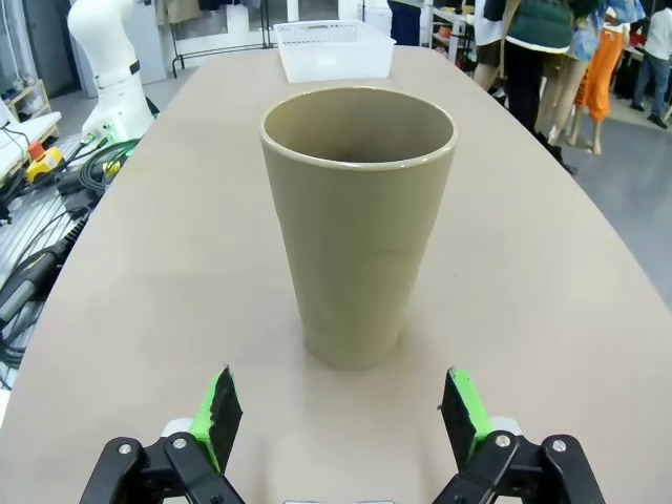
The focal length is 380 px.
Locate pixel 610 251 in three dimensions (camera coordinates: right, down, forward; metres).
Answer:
(0.287, -0.014, 0.327)

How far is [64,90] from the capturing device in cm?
347.0

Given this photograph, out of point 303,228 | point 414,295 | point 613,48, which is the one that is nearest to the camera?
point 303,228

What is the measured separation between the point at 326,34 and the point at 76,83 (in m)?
4.610

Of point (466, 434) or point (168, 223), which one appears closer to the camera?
point (466, 434)

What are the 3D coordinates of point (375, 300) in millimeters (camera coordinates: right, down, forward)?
(19, 18, 188)

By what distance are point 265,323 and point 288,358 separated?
0.035 m

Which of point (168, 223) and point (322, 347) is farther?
point (168, 223)

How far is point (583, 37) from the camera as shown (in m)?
1.472

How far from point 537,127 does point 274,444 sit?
2443 mm

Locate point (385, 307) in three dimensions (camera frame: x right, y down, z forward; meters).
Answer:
(0.025, 0.022, 0.197)

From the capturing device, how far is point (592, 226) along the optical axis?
0.356 metres

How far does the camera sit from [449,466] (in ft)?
0.645

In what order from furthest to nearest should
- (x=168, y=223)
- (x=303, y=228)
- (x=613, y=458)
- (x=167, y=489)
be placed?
1. (x=168, y=223)
2. (x=613, y=458)
3. (x=303, y=228)
4. (x=167, y=489)

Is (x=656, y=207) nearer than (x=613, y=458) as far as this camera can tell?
No

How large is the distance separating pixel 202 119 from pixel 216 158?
144 millimetres

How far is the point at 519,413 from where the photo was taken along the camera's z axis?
218mm

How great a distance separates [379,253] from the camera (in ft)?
0.531

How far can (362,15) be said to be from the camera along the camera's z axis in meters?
3.259

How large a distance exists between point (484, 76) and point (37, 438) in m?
2.558

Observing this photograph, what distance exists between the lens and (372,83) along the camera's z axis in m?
0.638

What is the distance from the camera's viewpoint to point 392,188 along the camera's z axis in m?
0.136

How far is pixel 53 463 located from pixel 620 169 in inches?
126.15
